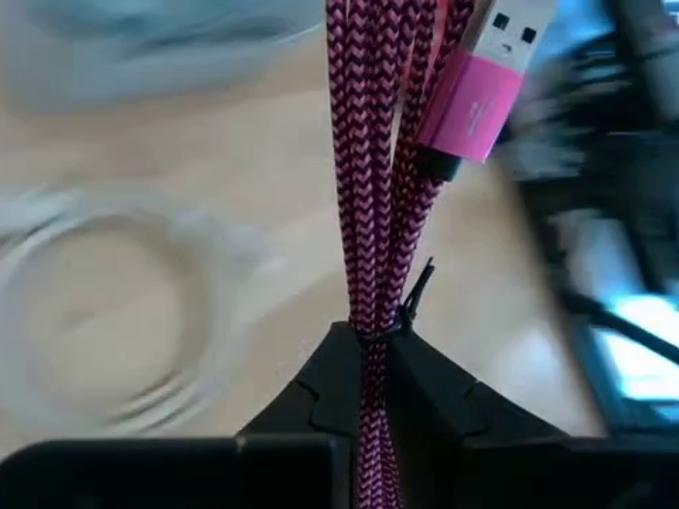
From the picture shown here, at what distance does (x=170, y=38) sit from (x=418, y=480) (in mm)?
285

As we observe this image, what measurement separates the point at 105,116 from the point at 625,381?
0.736m

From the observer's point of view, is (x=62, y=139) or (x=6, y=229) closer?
(x=6, y=229)

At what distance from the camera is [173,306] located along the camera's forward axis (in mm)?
263

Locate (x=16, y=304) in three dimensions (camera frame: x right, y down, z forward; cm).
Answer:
(-15.4, 2.4, 21.1)

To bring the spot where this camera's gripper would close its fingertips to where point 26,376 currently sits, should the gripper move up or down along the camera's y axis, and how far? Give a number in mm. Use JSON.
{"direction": "down", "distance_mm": 37}

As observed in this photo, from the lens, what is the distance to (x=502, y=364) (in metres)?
0.495

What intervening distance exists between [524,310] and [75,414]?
48.3cm

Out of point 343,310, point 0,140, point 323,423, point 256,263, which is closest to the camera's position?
point 323,423

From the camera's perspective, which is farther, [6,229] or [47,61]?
[47,61]

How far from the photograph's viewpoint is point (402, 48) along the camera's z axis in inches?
3.37

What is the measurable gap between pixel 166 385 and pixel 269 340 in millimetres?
74

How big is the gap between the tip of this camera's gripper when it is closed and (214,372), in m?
0.188

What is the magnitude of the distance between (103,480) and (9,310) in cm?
22.1

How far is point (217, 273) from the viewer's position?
0.286 meters

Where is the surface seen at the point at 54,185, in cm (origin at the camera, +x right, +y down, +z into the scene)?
(-14.9, -3.6, 23.3)

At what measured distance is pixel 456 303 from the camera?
18.10 inches

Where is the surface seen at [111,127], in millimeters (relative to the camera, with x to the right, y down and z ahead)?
(-132, -73, 260)

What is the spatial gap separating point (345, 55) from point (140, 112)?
0.231 m

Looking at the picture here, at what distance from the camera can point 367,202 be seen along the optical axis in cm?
9.1

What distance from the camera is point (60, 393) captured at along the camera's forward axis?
21.5 centimetres

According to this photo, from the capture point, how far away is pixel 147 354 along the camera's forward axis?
0.813 feet

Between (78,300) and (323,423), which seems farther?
(78,300)

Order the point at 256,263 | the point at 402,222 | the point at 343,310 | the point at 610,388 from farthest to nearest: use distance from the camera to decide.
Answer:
the point at 610,388
the point at 343,310
the point at 256,263
the point at 402,222

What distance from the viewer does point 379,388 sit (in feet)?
0.318

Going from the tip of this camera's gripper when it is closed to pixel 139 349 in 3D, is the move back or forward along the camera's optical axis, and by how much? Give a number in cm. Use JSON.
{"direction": "forward", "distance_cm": 13.6}

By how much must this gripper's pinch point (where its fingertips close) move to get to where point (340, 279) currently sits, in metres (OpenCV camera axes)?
(-0.006, -0.001, 0.249)
